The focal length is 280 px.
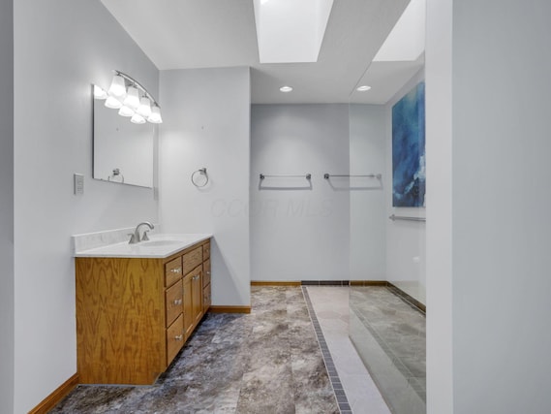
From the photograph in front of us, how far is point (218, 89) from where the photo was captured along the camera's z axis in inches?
108

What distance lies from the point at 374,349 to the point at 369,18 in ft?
7.70

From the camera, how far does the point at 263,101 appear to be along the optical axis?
3.58 m

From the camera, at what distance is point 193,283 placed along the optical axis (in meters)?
2.15

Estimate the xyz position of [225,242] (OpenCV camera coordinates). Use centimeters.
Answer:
(-50, 35, 272)

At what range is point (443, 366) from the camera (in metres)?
0.74

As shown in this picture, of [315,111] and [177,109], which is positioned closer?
[177,109]

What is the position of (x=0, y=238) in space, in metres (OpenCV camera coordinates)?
(-1.19, 0.14, 1.18)

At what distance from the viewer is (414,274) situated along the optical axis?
66.4 inches

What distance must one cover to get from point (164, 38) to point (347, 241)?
2.97 metres

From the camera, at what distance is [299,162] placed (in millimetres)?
3654

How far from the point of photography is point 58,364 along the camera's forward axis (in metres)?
1.46

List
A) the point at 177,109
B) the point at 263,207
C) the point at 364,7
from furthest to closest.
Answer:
the point at 263,207, the point at 177,109, the point at 364,7

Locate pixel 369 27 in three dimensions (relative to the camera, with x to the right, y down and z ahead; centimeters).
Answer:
(72, -138, 214)

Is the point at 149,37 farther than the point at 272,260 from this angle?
No

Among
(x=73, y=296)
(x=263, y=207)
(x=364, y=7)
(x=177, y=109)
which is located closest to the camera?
(x=73, y=296)

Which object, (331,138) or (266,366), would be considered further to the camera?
(331,138)

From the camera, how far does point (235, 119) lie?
272 centimetres

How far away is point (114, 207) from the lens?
77.7 inches

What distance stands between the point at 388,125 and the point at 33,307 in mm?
2428

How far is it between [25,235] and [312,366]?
1759mm

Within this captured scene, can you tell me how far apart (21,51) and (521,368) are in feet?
7.09

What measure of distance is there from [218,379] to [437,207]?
5.20ft
